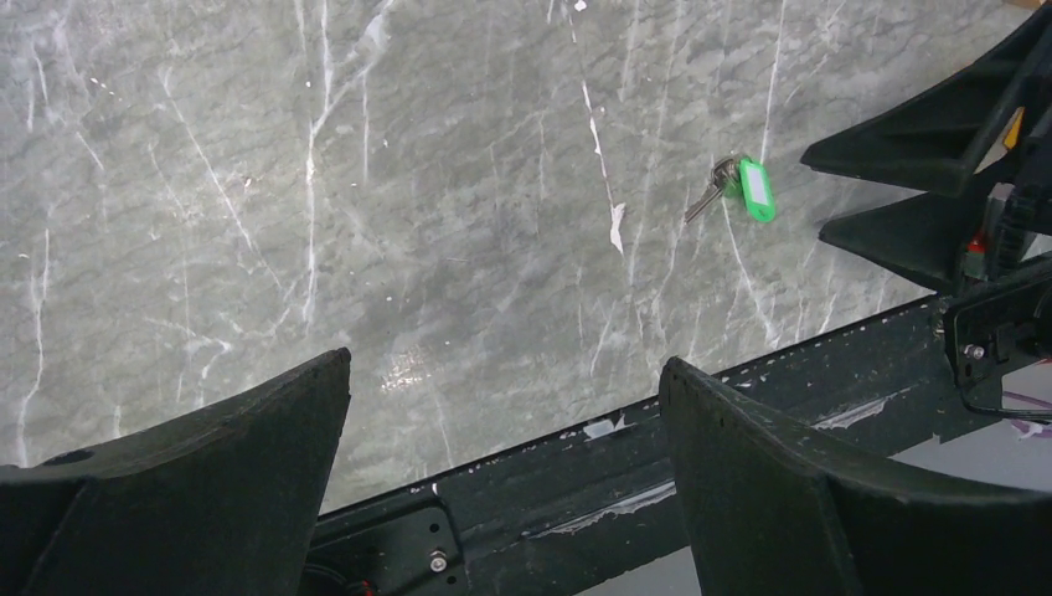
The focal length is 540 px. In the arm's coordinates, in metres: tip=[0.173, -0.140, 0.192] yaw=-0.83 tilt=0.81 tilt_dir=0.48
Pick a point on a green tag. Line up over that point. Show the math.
Green tag: pixel (754, 173)
Going straight down, the gripper lands at: (435, 295)
Offset right in the picture ≈ 0.207 m
Offset up in the picture ≈ 0.080 m
Picture right, in the arm's axes = (cos(yaw), sin(yaw)) = (cos(-0.83), sin(-0.83)) = (0.675, -0.738)
Picture up, in the arm's axes = (-sin(yaw), cos(yaw)) = (0.738, 0.675)
Move = offset right × picture right + offset up × picture up = 0.207 × (0.675, -0.738) + 0.080 × (0.738, 0.675) = (0.199, -0.099) m
Target = tip + move = (0.173, -0.140) + (0.199, -0.099) = (0.372, -0.239) m
Distance to move = √(0.199² + (-0.099)²) = 0.222 m
Lined up already (within 0.02 m)? 0.222 ≥ 0.02, so no
